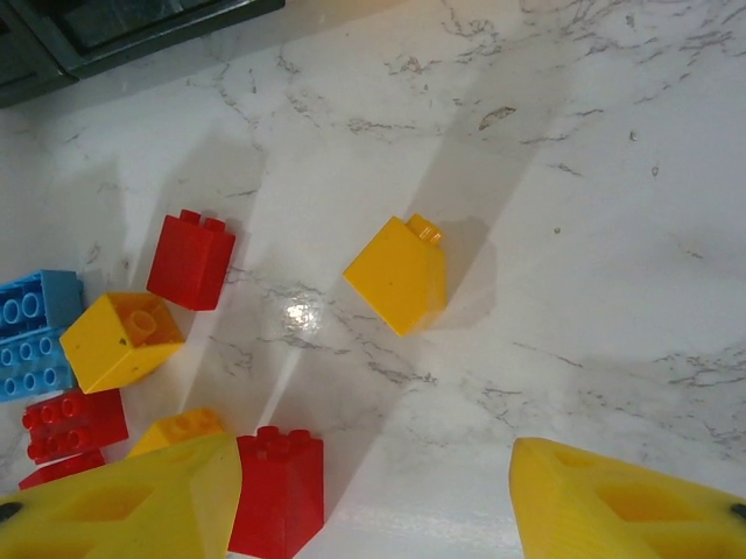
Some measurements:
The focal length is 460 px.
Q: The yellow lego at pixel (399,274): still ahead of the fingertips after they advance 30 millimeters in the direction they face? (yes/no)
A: Yes
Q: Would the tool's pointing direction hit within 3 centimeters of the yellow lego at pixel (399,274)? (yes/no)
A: Yes
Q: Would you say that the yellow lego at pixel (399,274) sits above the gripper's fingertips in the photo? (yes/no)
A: Yes.
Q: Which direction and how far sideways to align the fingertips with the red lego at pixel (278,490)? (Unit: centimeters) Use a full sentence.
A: The lateral move that lines the hand up with the red lego at pixel (278,490) is 3.7 centimeters left.
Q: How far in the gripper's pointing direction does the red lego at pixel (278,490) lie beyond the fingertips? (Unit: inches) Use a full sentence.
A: The axial distance from the jaws to the red lego at pixel (278,490) is 2.1 inches.
